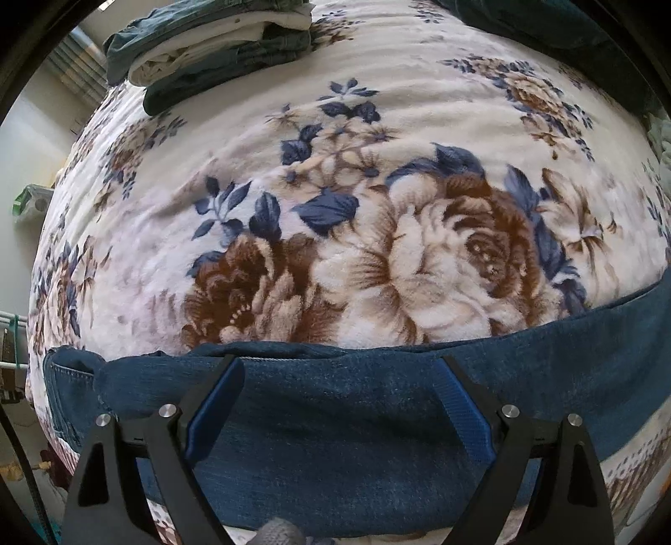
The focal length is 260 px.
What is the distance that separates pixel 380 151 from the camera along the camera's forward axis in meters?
0.200

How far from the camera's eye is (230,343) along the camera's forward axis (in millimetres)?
178

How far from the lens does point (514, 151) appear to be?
0.587ft

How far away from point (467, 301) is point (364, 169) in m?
0.133

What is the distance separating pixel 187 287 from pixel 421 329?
19.4 centimetres

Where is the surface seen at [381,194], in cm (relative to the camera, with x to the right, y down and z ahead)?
(3.4, -7.2, 19.2)

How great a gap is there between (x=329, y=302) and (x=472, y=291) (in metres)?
0.103

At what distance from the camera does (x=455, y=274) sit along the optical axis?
0.169 m

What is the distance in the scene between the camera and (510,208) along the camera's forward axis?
0.567ft

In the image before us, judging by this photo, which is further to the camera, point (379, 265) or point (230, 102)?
point (230, 102)

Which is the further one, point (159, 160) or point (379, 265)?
point (159, 160)

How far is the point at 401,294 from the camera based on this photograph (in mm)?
172

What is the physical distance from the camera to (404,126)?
202 mm

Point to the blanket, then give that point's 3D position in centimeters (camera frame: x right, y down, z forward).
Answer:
[377,125], at (3.7, -15.1, 20.7)

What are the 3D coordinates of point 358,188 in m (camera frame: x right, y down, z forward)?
(0.017, -0.079, 0.197)

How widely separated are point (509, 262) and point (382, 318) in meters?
0.108

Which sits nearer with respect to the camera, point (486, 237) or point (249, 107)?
point (486, 237)

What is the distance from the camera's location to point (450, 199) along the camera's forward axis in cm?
18.3

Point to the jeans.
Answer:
[357, 419]
